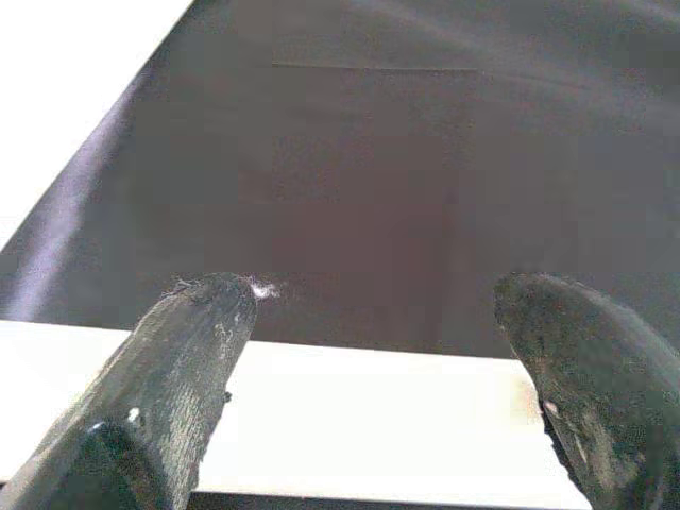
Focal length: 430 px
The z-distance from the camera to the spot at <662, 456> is 5.7 cm.
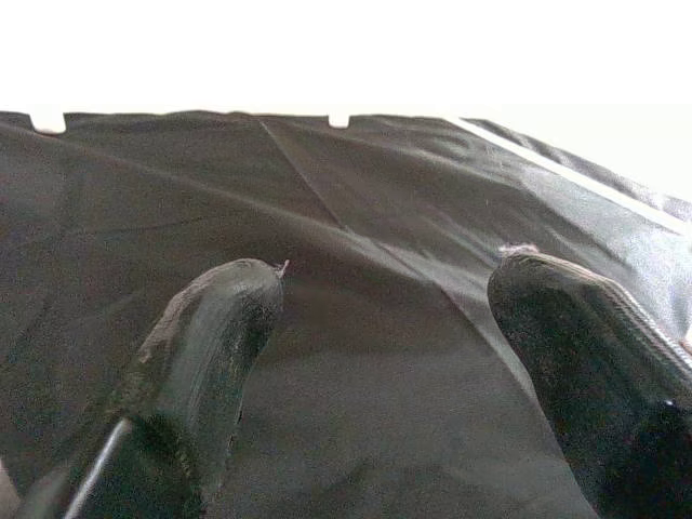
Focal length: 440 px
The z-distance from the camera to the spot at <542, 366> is 8.1 cm.
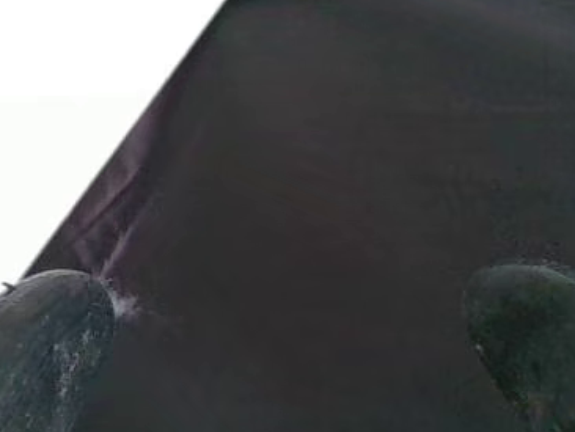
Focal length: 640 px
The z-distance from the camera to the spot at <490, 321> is 9.6 cm.
